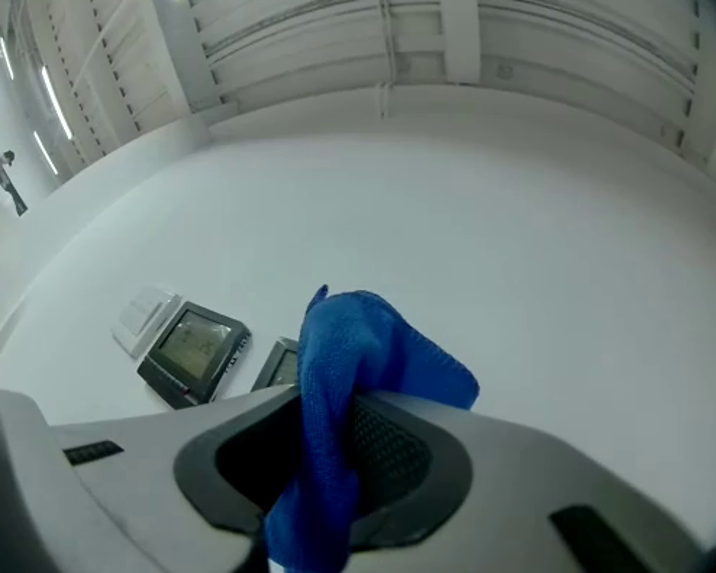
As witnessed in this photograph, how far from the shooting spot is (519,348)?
0.138 metres

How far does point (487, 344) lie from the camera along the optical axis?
5.71 inches

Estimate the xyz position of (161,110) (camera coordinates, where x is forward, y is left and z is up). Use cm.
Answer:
(140.7, 208.1, 191.2)

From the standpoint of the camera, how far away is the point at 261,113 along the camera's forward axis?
1022 mm

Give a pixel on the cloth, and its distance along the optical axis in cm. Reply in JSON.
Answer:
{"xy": [342, 414], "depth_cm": 9.5}

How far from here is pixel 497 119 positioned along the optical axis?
2.393 ft

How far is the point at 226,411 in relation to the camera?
0.229ft

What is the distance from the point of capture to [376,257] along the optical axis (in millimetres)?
221

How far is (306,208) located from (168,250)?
247 millimetres

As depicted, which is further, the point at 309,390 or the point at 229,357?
the point at 229,357

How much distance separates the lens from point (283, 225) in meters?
0.287

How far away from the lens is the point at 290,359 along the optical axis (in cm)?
14.4

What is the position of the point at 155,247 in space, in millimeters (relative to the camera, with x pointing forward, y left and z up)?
(302, 369, 70)

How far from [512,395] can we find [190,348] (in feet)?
0.796

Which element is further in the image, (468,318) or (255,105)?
(255,105)

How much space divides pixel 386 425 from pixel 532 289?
17.8cm

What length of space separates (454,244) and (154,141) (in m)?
1.732

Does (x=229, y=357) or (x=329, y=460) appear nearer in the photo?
(x=329, y=460)
